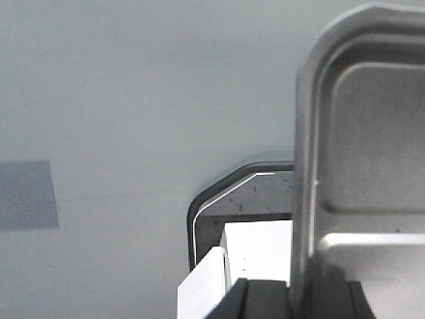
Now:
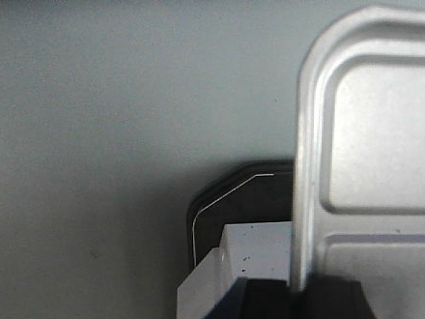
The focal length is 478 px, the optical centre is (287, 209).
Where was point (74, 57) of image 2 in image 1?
[75, 57]
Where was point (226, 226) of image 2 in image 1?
[227, 225]
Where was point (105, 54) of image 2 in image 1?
[106, 54]
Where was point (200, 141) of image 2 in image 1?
[199, 139]
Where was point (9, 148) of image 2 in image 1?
[11, 146]
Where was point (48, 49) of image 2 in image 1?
[50, 49]
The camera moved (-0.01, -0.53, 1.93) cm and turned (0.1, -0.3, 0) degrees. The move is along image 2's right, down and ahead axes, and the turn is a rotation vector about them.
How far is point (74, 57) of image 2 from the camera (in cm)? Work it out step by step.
Match in image 1: (75, 57)
Lens distortion: small
Corrected for the turn = (75, 57) rotated by (-0.1, 0.3, 0) degrees = (78, 58)
Shift in x = 78 - 74 = 4 px, too small to triangulate
Depth by eye ~ 88.7 cm
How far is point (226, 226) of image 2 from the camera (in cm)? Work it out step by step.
Match in image 1: (227, 225)
Lens distortion: small
Corrected for the turn = (227, 225) rotated by (-0.1, 0.3, 0) degrees = (230, 226)
Shift in x = 230 - 226 = 4 px, too small to triangulate
Depth by eye ~ 91.7 cm
